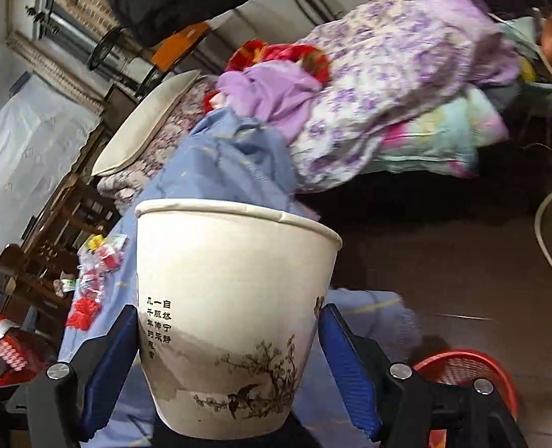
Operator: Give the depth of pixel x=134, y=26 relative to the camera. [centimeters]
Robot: 82.1 cm
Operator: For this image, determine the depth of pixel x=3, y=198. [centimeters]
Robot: 231.3 cm
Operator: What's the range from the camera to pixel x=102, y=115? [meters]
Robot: 2.896 m
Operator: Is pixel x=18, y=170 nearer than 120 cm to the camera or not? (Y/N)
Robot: N
